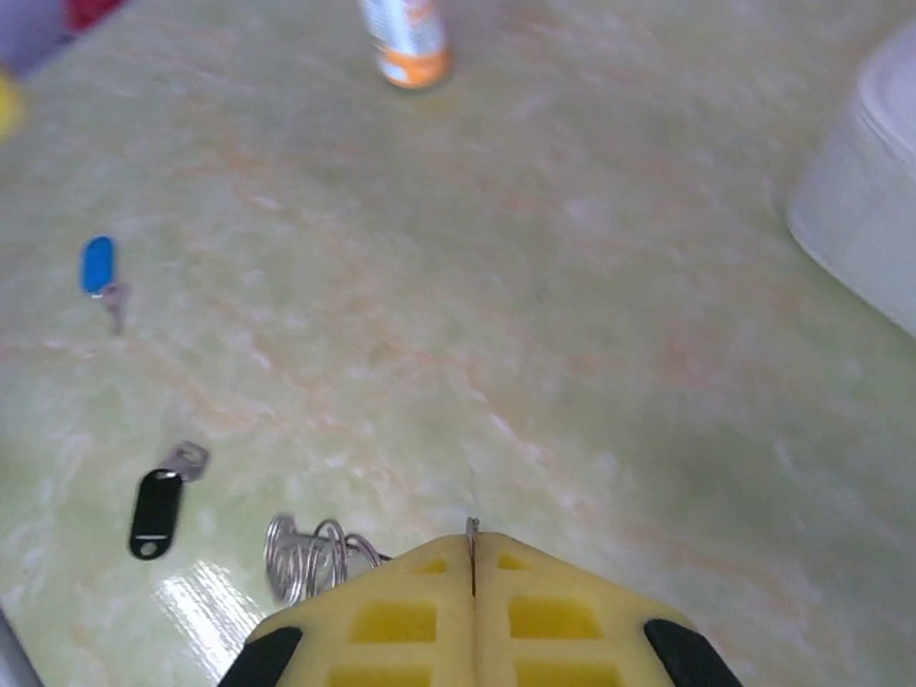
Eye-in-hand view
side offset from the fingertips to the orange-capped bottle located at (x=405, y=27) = 4.0 cm left
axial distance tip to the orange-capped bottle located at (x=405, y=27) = 35.6 cm
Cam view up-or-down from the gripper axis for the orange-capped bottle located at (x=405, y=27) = Up
